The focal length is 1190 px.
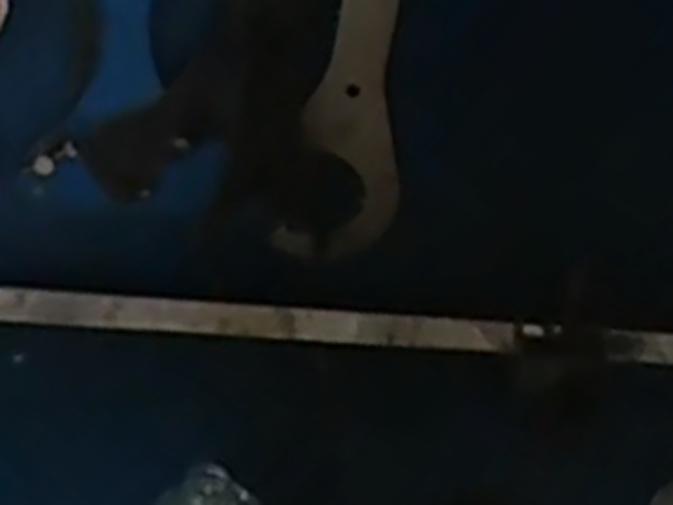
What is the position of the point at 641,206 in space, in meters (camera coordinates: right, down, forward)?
(0.150, -0.022, 0.583)

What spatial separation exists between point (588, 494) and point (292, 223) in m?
0.253

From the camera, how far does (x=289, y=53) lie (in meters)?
0.547

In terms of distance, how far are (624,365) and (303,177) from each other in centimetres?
19.6

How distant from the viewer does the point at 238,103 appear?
558mm

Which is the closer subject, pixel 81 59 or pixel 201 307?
pixel 81 59

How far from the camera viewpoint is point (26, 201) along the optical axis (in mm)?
570

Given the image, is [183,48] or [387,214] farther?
[387,214]

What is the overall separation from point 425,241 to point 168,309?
0.140 m

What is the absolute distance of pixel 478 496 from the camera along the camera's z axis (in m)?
0.708

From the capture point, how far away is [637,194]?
589 mm

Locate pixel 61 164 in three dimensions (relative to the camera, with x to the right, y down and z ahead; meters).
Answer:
(-0.128, -0.041, 0.560)

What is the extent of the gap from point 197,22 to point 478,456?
0.996ft

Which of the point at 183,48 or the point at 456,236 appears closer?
the point at 183,48

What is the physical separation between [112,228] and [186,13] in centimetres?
11.6

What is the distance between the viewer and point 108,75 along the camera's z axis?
54.2 centimetres

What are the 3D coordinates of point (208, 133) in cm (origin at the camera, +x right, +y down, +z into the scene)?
(-6.0, -5.5, 56.2)

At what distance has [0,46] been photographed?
20.97 inches

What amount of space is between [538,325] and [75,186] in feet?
0.807

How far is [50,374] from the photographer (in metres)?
0.669

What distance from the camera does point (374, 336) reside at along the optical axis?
24.14 inches
